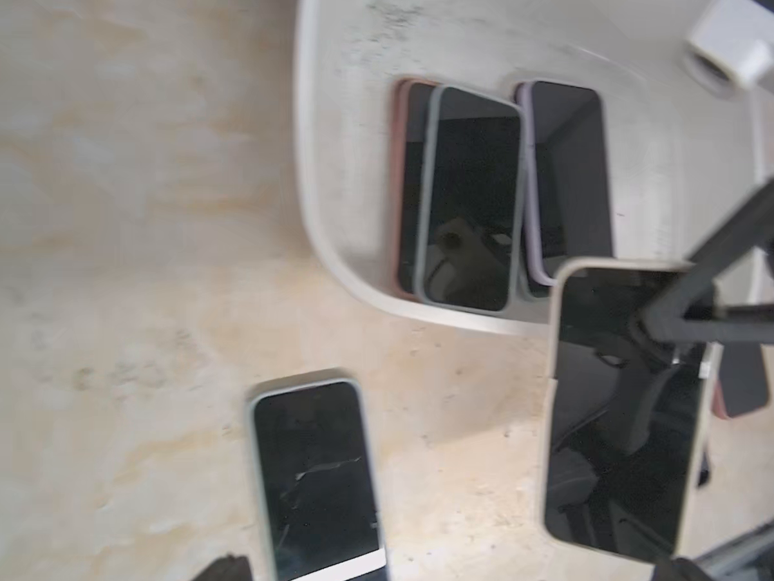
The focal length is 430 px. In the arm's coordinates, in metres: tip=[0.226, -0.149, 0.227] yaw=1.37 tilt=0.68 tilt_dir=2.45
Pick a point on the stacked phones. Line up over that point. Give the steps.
Stacked phones: pixel (472, 196)
Spot straight below the gripper: (326, 439)
Offset right in the picture ≈ 0.090 m
Offset up in the picture ≈ 0.152 m
Picture right, in the arm's axes = (cos(yaw), sin(yaw)) = (cos(1.37), sin(1.37)) = (0.199, 0.980)
Picture up, in the arm's axes = (-sin(yaw), cos(yaw)) = (-0.980, 0.199)
Move = offset right × picture right + offset up × picture up = 0.090 × (0.199, 0.980) + 0.152 × (-0.980, 0.199) = (-0.131, 0.118) m
Target = tip + move = (0.226, -0.149) + (-0.131, 0.118) = (0.095, -0.031) m
Distance to move = √((-0.131)² + 0.118²) = 0.176 m
Lined up before the move (within 0.02 m)? 0.176 ≥ 0.02, so no
